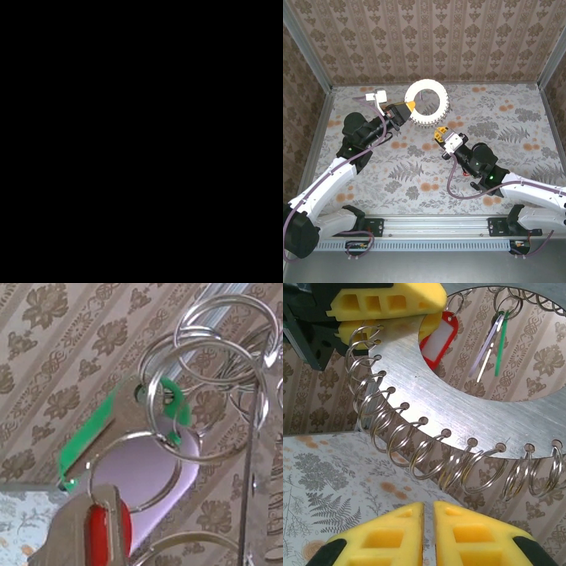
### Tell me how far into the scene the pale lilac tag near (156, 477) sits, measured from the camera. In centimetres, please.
12.0 cm

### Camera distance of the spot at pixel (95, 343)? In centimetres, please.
77.3 cm

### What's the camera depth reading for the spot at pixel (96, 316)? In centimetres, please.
73.6 cm

